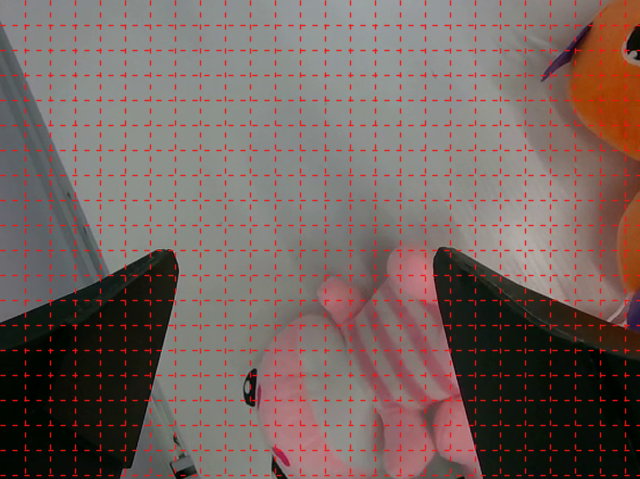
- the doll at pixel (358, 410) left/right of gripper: right
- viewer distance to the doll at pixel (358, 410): 28.4 centimetres
